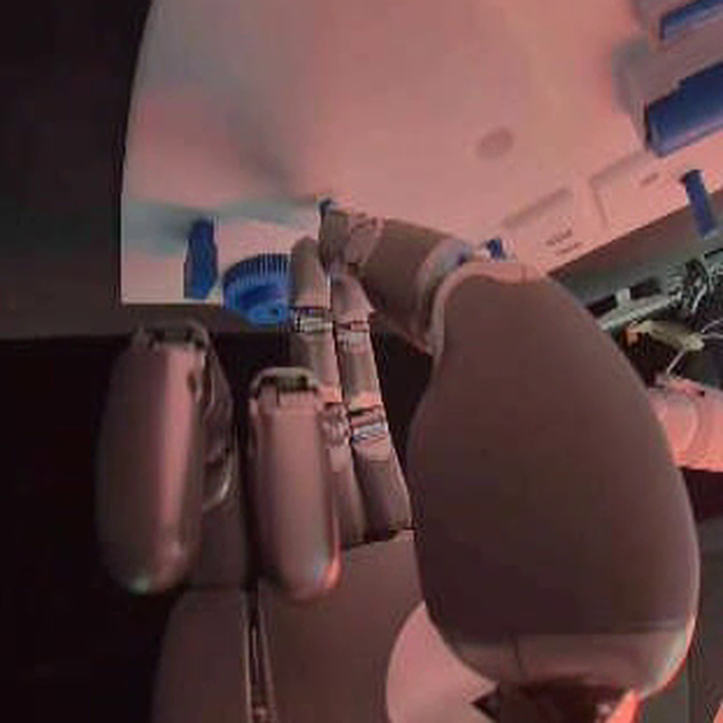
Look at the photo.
| greater camera distance (the spot at pixel <589, 270>, the spot at pixel <382, 163>) | spot at pixel <589, 270> |
| the spot at pixel <433, 84> depth (from camera) (m) | 0.095 |
| distance between the spot at pixel <433, 84> and the spot at pixel <394, 56> (m) | 0.019 |
| the spot at pixel <394, 56> or the spot at pixel <505, 191> nearer camera | spot at pixel <394, 56> |
| closest between the spot at pixel <247, 108> and the spot at pixel <626, 201> | spot at pixel <247, 108> |
| Euclidean the spot at pixel <382, 163>–the spot at pixel <626, 201> (m) | 0.196 |
